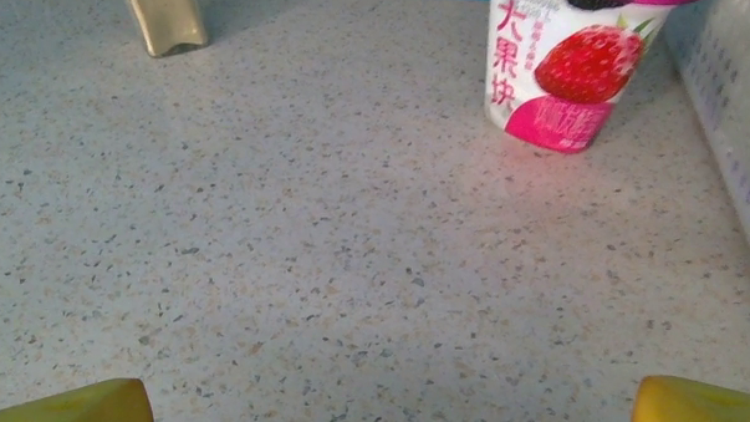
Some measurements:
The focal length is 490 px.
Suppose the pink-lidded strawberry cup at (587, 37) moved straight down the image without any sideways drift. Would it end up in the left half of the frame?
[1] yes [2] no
2
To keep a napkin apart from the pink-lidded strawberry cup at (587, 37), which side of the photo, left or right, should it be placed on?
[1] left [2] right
1
